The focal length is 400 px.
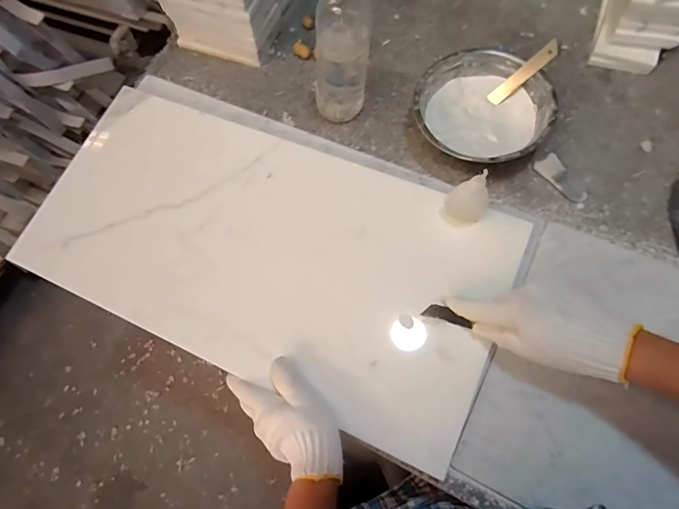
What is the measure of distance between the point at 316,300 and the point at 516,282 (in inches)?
8.95

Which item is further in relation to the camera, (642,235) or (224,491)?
(224,491)

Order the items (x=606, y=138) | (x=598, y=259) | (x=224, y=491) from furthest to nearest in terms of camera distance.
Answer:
(x=224, y=491) → (x=606, y=138) → (x=598, y=259)

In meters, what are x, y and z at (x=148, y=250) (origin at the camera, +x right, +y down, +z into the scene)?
(-0.247, -0.005, 0.497)

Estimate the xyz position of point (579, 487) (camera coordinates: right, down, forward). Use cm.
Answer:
(23.4, 22.9, 39.9)

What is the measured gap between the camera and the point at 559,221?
507mm

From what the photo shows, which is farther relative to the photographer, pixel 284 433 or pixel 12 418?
pixel 12 418

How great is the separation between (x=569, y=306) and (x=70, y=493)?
1.440 metres

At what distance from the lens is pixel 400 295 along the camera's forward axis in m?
0.467

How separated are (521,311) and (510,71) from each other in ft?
1.115

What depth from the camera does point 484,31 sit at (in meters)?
0.620

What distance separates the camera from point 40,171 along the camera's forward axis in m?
1.267

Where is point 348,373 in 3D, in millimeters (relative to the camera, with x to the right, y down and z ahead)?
(9, 131, 434)

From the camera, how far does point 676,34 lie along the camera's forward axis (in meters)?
0.556

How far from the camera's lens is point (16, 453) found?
1165 mm

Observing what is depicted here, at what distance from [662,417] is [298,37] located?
682 millimetres

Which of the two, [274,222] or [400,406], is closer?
[400,406]

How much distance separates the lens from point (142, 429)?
118.1cm

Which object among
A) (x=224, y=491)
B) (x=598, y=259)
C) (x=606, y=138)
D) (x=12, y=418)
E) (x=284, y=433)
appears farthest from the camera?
(x=12, y=418)

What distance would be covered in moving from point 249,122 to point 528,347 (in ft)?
1.484

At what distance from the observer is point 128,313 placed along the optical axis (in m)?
0.468

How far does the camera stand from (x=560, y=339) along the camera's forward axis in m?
0.369

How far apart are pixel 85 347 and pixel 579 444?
4.718ft
